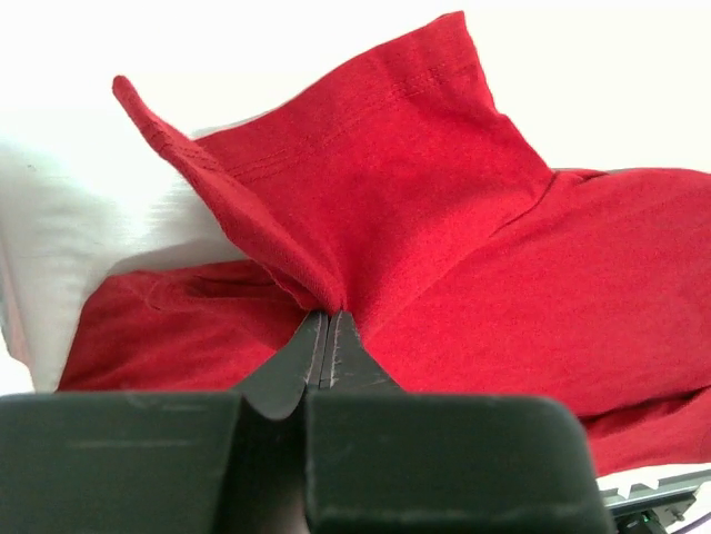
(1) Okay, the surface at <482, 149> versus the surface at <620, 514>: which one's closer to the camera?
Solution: The surface at <482, 149>.
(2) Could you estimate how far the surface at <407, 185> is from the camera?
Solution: Approximately 21.0cm.
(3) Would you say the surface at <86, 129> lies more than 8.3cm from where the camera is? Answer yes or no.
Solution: Yes.
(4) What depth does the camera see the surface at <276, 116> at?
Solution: Approximately 19.1cm.
